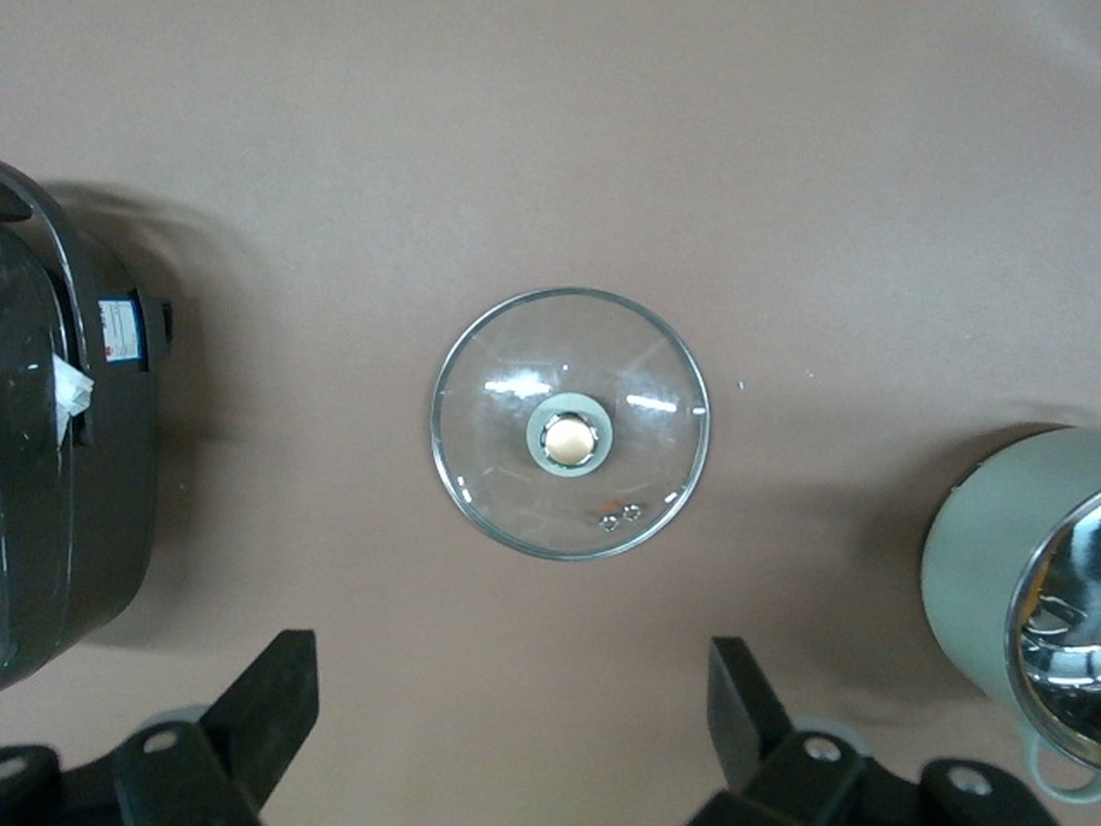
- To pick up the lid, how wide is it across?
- I'd put it at 23.9 cm.
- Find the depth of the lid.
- Approximately 52.0 cm.
